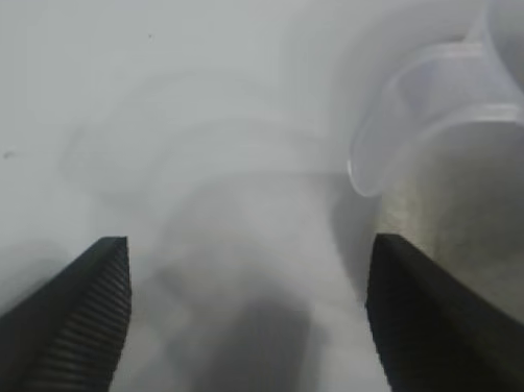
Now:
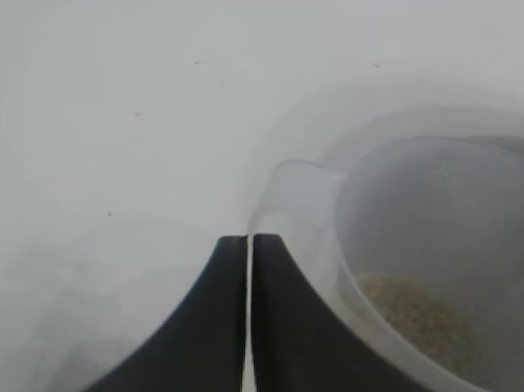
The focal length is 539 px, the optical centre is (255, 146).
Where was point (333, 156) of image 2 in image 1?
[378, 29]
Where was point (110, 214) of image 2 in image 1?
[144, 43]
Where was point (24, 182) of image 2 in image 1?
[61, 1]
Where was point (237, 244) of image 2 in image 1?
on the gripper
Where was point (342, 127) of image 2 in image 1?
[391, 5]
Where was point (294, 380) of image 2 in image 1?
on the gripper
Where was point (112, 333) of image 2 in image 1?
[137, 144]
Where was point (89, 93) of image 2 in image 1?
out of view
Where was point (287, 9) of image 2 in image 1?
out of view
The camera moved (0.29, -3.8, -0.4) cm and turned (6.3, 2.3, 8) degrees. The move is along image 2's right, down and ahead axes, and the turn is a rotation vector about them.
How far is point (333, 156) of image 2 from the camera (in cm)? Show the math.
In image 1: (378, 29)
Lens distortion: small
Without the rotation = (378, 29) rotated by (-6.3, -2.3, -8) degrees = (340, 76)
Disparity in y = 76 - 156 = -80 px
Pixels from centre = 76 - 146 = -70 px
Depth = (focal length · move down - pixels from centre · move ahead) / disparity = (539 · (-3.8) - (-70) · (-0.4)) / (-80) = (-2048.2 - 28) / (-80) = -2076.2 / (-80) = 26.0 cm
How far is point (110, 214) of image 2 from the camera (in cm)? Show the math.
In image 1: (144, 43)
Lens distortion: small
Without the rotation = (144, 43) rotated by (-6.3, -2.3, -8) degrees = (114, 120)
Disparity in y = 120 - 214 = -94 px
Pixels from centre = 120 - 146 = -26 px
Depth = (focal length · move down - pixels from centre · move ahead) / disparity = (539 · (-3.8) - (-26) · (-0.4)) / (-94) = (-2048.2 - 10.4) / (-94) = -2058.6 / (-94) = 21.9 cm
